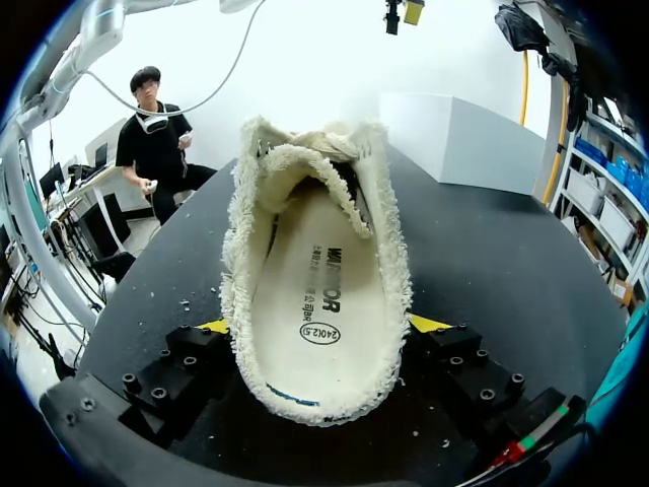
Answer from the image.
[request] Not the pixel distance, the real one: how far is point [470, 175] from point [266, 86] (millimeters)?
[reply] 1302 millimeters
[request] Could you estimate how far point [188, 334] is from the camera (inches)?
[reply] 2.6 inches
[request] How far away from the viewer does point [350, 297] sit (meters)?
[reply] 0.105 meters
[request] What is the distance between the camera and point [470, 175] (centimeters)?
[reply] 28.3 centimeters
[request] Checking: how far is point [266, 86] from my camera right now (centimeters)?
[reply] 104.9 centimeters
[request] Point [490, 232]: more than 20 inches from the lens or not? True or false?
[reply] false
